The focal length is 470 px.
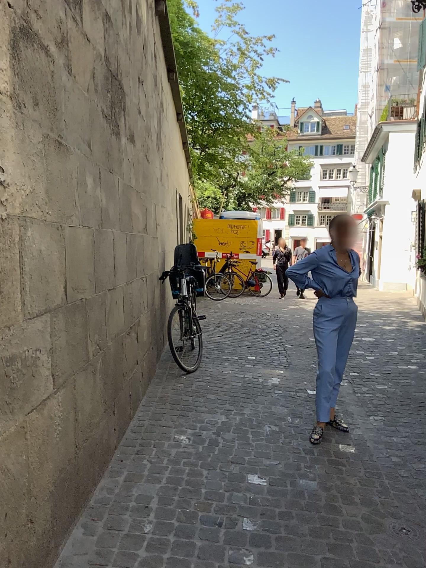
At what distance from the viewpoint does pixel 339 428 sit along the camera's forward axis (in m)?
3.47

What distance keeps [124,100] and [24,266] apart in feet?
6.97

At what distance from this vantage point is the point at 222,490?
2508 mm

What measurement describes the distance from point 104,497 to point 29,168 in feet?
5.43

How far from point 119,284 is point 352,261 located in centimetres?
169

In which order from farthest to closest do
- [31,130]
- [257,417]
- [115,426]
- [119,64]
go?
1. [257,417]
2. [119,64]
3. [115,426]
4. [31,130]

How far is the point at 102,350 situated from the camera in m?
2.69

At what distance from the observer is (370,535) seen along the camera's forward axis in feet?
7.24

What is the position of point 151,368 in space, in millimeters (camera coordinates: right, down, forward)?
(-610, 832, 4574)

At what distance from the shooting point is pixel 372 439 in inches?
132

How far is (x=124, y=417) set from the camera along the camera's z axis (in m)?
3.22

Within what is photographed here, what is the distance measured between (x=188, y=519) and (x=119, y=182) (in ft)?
6.83

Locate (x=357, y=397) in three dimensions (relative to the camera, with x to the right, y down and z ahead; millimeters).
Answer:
(1303, 1044, 4297)

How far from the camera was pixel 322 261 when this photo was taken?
3.39m

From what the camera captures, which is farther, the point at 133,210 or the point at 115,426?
the point at 133,210

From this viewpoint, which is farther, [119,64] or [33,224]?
[119,64]

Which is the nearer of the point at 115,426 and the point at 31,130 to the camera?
the point at 31,130

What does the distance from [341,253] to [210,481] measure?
5.96ft

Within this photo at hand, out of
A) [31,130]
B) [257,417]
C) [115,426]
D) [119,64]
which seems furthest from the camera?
[257,417]

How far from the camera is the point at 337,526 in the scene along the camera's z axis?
2252 millimetres

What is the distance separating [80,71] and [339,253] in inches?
82.3

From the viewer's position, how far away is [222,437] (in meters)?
3.19

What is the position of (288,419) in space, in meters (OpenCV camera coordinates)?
(0.57, 1.05, 3.61)
